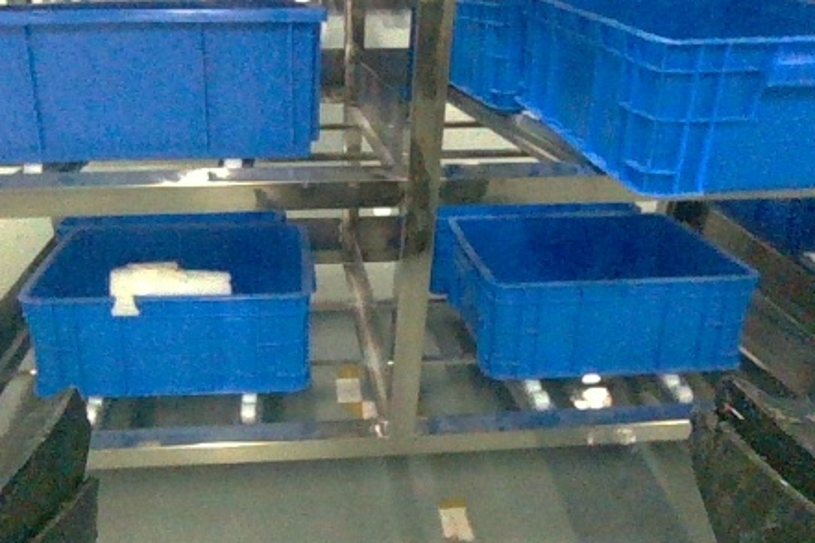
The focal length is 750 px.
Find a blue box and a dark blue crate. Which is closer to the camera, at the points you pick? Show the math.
Blue box: at (241, 340), depth ≈ 110.1 cm
Dark blue crate: at (183, 76), depth ≈ 84.5 cm
Compare the depths: 84.5 < 110.1
Answer: dark blue crate
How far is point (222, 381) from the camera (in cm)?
113.1
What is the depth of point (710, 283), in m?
1.13
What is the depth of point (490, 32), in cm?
119.4
